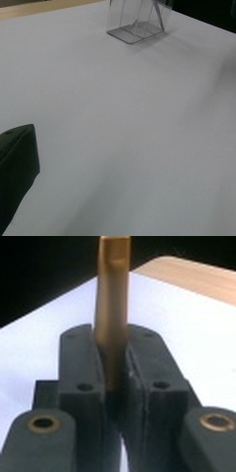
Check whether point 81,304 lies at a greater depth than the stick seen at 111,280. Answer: yes
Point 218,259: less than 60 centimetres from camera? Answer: no
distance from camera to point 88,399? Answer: roughly 7.9 centimetres
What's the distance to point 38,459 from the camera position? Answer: roughly 6.1 centimetres
